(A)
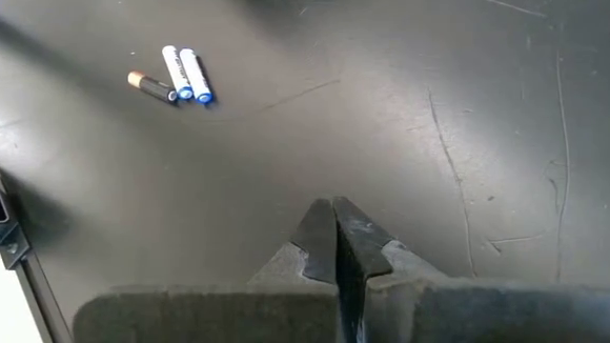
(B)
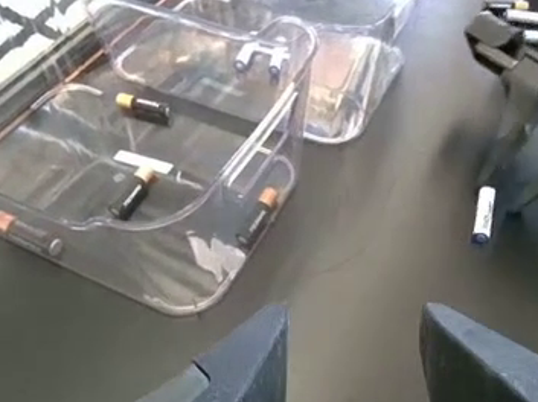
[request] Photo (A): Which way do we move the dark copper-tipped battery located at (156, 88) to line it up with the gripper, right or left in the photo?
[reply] Right
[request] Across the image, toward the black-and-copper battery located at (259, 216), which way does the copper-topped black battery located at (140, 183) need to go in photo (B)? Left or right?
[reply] Right
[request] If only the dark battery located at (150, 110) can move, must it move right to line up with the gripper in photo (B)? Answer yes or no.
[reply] Yes
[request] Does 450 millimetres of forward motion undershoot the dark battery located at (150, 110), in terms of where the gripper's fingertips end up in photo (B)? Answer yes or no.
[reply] No
